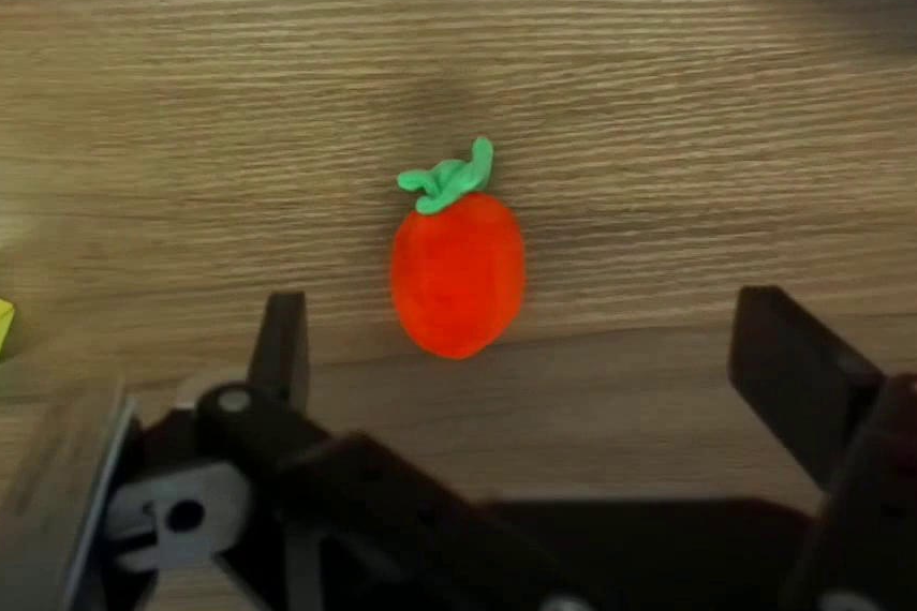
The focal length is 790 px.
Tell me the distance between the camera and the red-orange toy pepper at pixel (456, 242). approx. 0.248 m
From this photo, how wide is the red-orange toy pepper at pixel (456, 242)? approx. 0.044 m
